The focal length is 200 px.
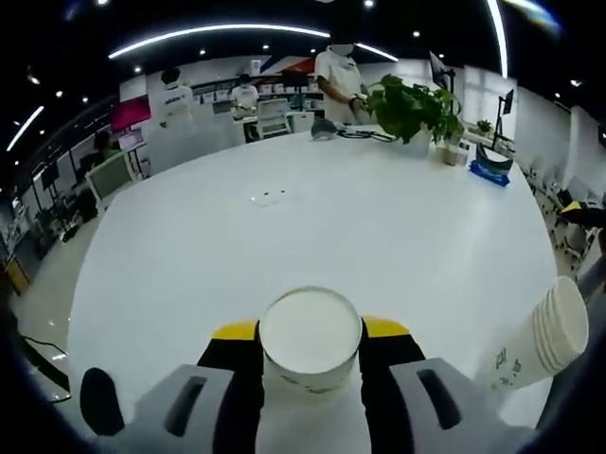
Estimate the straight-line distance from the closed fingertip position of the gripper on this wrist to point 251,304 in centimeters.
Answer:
9.9

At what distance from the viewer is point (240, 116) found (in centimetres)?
302.5

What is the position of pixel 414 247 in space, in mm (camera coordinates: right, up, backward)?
(151, -30, -254)

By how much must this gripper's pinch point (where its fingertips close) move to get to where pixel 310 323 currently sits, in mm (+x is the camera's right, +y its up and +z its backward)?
(4, 3, 33)

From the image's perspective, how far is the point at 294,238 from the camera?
0.284 metres

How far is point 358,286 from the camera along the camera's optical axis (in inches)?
8.32

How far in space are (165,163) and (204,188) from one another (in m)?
0.476

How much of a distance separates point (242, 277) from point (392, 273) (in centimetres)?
18.1

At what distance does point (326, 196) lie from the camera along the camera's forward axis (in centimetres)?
38.3

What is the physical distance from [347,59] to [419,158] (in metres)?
1.357

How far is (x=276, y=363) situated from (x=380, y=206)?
0.323 meters

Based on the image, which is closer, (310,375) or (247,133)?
(310,375)

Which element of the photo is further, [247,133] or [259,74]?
[259,74]

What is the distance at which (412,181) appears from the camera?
17.36 inches

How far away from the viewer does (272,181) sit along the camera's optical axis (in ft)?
1.506

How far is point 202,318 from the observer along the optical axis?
0.180 meters

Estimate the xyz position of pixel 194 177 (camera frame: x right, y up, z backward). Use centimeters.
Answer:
(-35.8, 15.6, -54.9)

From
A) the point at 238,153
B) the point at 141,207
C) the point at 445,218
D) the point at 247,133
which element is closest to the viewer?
the point at 445,218

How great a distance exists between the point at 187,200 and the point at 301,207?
0.285 metres

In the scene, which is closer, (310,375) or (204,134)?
(310,375)

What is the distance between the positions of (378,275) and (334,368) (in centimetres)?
16.6

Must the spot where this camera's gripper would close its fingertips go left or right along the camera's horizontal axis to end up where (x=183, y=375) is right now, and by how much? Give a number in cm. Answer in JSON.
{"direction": "left", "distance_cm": 4.3}

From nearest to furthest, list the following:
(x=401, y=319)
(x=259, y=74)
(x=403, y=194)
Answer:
(x=401, y=319) < (x=403, y=194) < (x=259, y=74)

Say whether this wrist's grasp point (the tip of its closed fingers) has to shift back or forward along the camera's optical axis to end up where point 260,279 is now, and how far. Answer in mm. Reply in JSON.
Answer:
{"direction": "forward", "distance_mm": 101}

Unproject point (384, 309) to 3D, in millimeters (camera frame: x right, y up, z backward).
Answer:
(80, -86, -182)

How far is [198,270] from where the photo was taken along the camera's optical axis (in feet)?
0.777

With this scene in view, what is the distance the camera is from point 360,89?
138.6 centimetres
